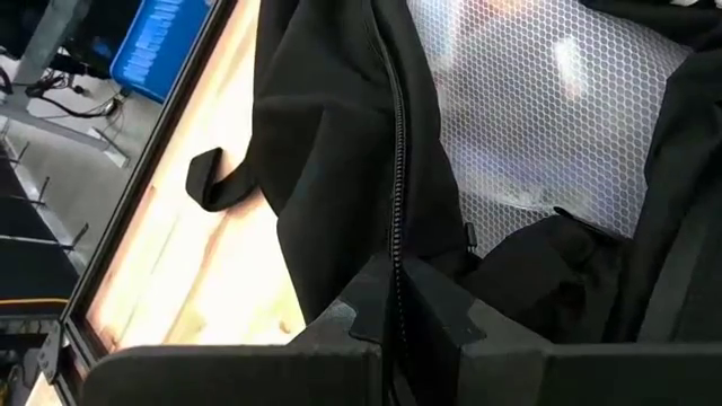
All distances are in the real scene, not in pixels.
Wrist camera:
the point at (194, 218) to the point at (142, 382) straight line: 0.449 metres
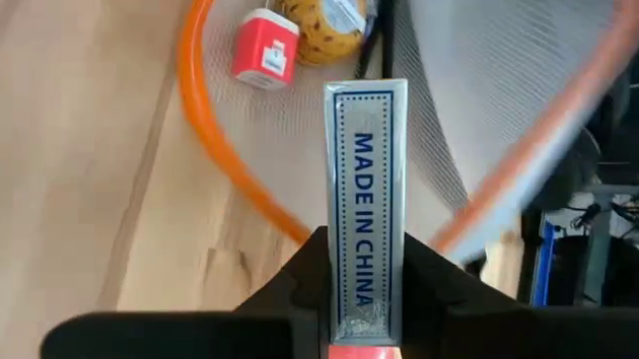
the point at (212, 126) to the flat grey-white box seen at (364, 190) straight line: 0.158 metres
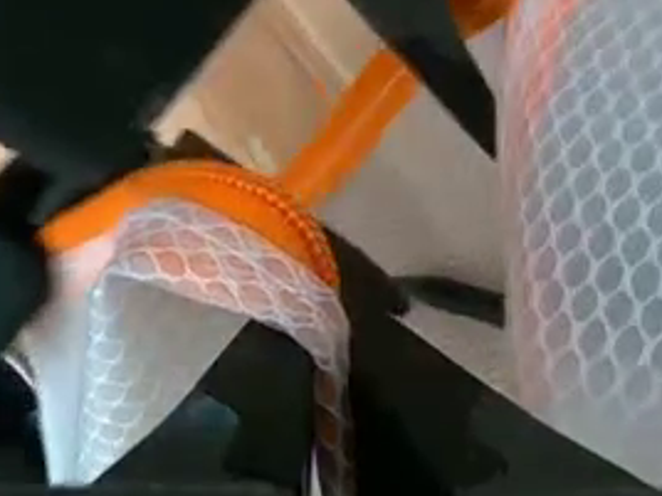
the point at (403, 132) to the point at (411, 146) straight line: 0.006 metres
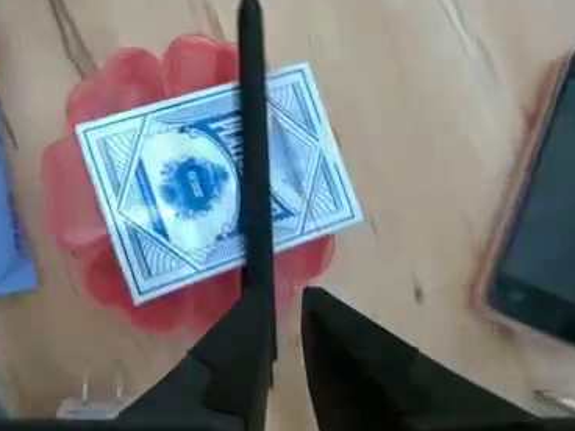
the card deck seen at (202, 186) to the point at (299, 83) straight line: 0.055 metres
